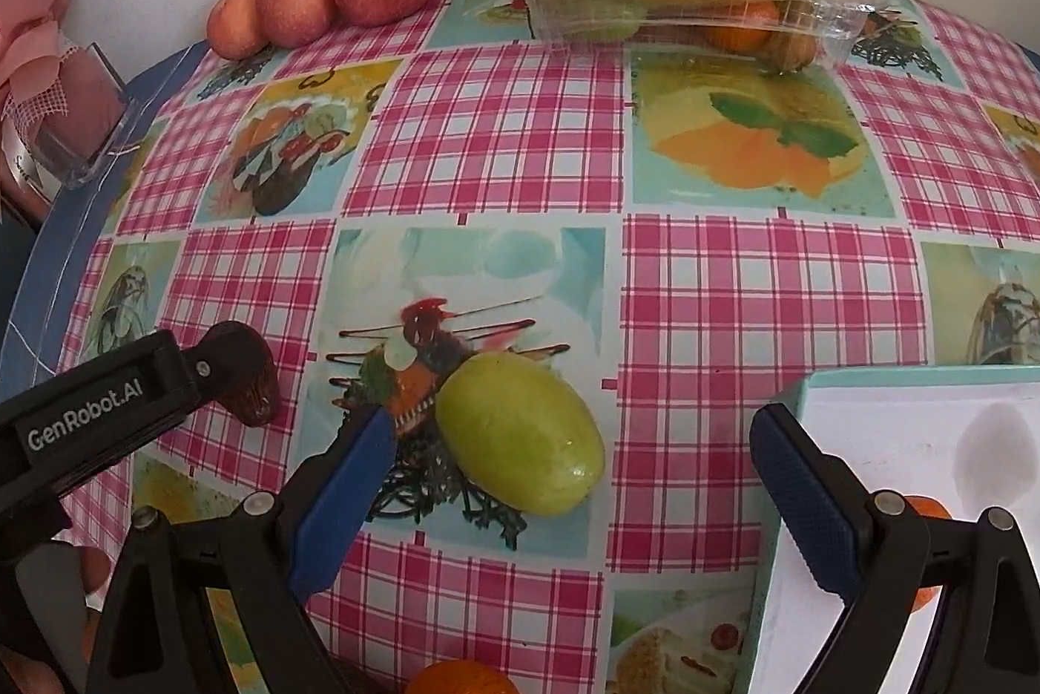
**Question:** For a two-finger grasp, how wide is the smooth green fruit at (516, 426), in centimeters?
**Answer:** 4.7 cm wide.

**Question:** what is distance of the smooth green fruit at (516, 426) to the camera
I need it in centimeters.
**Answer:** 10.8 cm from the camera.

